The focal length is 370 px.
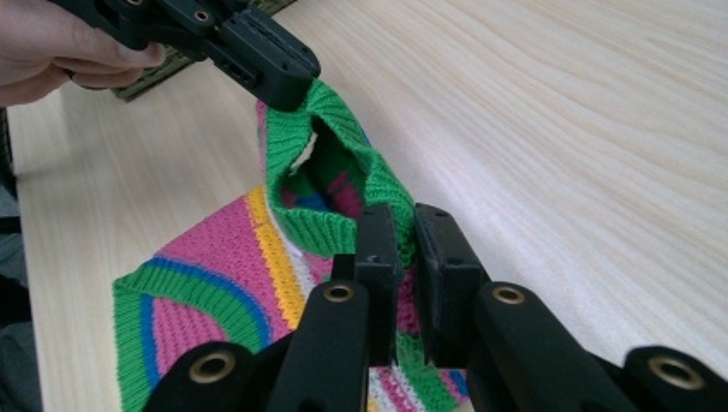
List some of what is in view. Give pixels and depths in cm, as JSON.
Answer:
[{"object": "sweater", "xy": [224, 258], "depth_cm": 21.8}]

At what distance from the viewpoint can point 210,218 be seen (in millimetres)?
234

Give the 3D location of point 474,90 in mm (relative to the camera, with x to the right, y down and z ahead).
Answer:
(74, -77, 247)

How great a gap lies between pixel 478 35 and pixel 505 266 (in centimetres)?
17.7

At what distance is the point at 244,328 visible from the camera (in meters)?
0.20

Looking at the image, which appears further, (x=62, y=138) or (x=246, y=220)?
(x=62, y=138)

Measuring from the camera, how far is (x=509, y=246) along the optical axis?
193 mm

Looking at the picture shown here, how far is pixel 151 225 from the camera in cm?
25.4

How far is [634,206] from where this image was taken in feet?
0.62

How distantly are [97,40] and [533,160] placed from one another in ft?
0.72

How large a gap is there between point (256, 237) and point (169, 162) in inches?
4.55

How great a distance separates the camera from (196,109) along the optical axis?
30.5 centimetres

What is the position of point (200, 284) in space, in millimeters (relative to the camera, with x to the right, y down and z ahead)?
(-93, 45, 212)

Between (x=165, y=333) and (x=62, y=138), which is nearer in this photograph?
(x=165, y=333)

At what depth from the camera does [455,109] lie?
0.800 feet

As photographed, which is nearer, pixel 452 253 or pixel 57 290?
pixel 452 253

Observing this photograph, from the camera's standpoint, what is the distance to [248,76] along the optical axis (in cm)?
15.6

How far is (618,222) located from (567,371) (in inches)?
6.75
